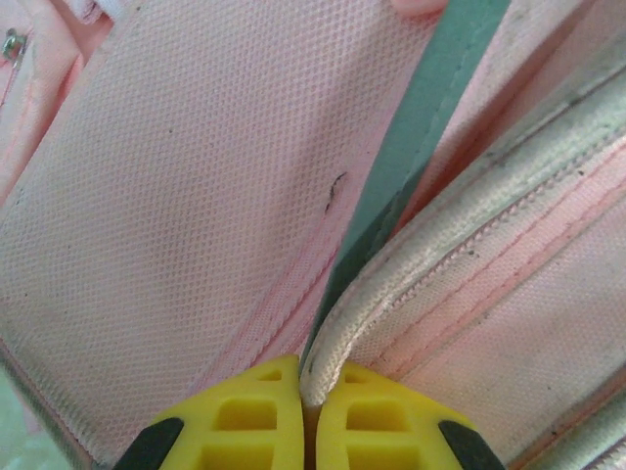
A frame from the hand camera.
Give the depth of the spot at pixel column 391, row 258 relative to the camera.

72 millimetres

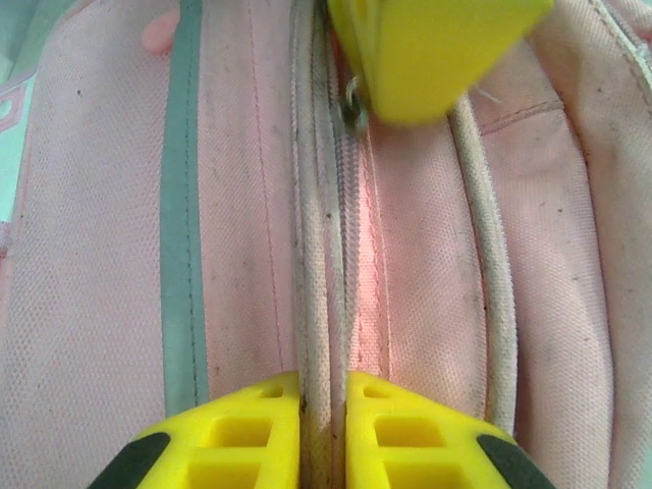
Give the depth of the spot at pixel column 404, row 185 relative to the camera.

102 millimetres

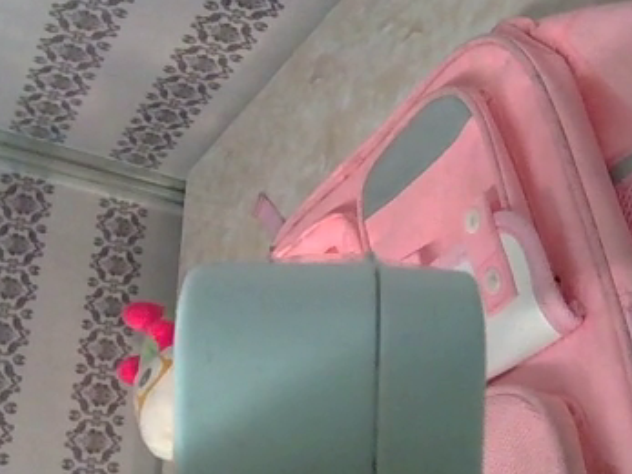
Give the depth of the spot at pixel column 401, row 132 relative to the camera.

432 millimetres

